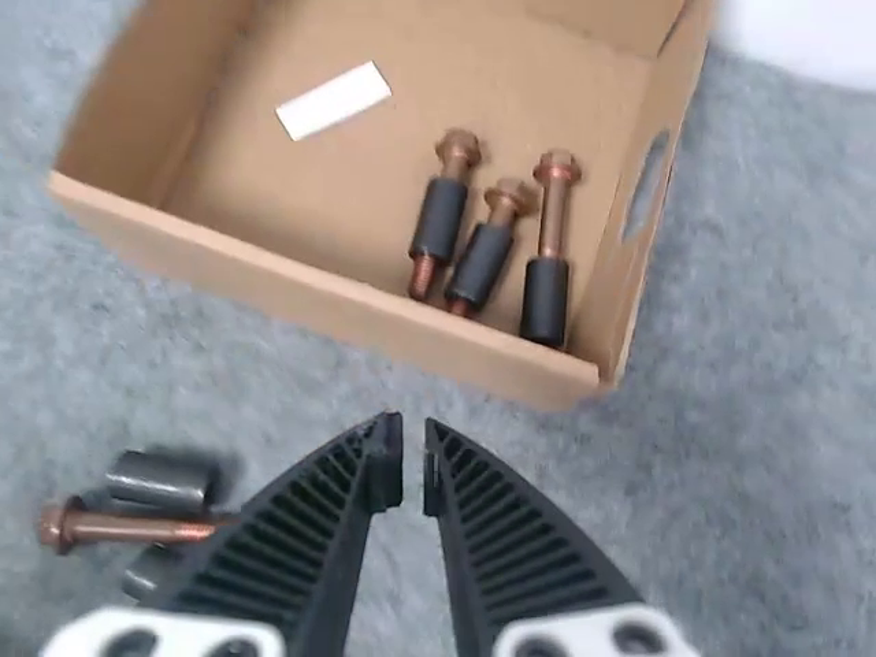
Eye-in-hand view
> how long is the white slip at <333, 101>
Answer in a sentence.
The object referred to as the white slip at <333, 101> is roughly 51 mm long.
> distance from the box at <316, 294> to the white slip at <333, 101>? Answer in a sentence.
Taking depth into account, the box at <316, 294> and the white slip at <333, 101> are 122 mm apart.
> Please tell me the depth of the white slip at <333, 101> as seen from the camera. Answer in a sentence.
From the lens, the white slip at <333, 101> is about 279 mm away.
